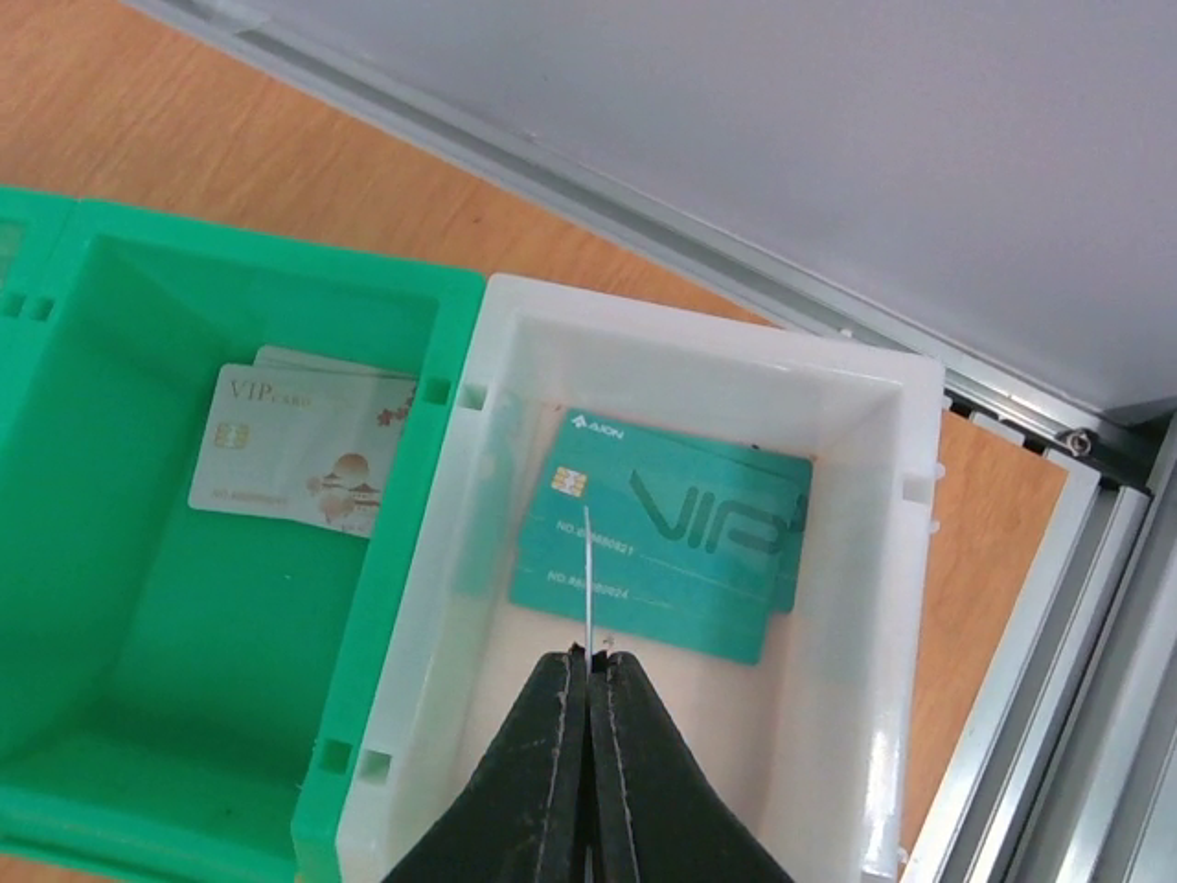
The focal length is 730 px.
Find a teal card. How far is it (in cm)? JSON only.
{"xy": [696, 516], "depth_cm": 24.6}
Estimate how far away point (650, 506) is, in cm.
24.8
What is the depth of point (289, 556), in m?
0.248
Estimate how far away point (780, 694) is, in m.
0.231
